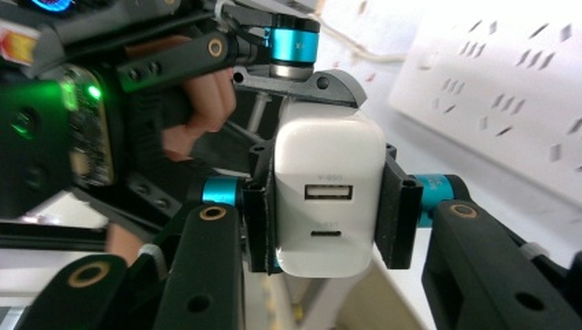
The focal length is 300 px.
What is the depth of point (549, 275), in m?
0.064
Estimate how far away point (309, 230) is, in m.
0.095
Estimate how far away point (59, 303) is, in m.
0.050
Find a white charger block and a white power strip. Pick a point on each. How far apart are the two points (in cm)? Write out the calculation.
White charger block: at (330, 146), depth ≈ 8.7 cm
White power strip: at (487, 85), depth ≈ 17.9 cm
Difference in the image plane ≈ 11.6 cm
Depth difference = 17.9 - 8.7 = 9.2 cm
Straight-line distance = sqrt(difference in the image plane^2 + depth difference^2) = sqrt(11.6^2 + 9.2^2) = 14.8 cm
